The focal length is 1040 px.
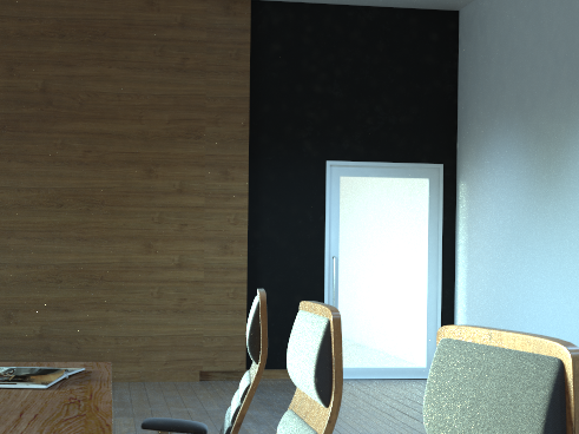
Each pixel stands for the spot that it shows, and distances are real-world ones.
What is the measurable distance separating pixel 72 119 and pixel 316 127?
7.75 feet

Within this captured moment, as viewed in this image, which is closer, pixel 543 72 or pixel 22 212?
pixel 543 72

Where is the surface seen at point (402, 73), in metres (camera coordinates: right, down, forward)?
(1.13, -1.43, 10.53)

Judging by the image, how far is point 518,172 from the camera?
9008mm

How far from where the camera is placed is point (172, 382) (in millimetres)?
9845

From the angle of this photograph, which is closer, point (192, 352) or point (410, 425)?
point (410, 425)

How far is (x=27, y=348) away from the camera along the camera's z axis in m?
9.71

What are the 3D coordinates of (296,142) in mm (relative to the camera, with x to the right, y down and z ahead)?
(68, -733, 10318)

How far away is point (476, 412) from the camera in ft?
4.96

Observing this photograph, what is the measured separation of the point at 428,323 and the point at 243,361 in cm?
192

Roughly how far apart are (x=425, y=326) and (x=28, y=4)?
4.94 meters

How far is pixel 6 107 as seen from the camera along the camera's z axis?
32.0 feet

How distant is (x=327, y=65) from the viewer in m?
10.4

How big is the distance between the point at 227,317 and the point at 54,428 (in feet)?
24.7

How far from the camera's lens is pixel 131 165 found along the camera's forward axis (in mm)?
9937

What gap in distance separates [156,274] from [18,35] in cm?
257

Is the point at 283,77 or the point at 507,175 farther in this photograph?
the point at 283,77

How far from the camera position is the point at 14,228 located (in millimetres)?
9729

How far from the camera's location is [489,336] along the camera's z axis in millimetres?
1545

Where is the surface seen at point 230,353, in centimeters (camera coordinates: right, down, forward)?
(-57, 132, 1004)

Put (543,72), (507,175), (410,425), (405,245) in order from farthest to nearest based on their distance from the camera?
(405,245)
(507,175)
(543,72)
(410,425)

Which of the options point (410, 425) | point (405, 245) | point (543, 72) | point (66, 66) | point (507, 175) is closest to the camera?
point (410, 425)

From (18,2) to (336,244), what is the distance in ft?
12.5
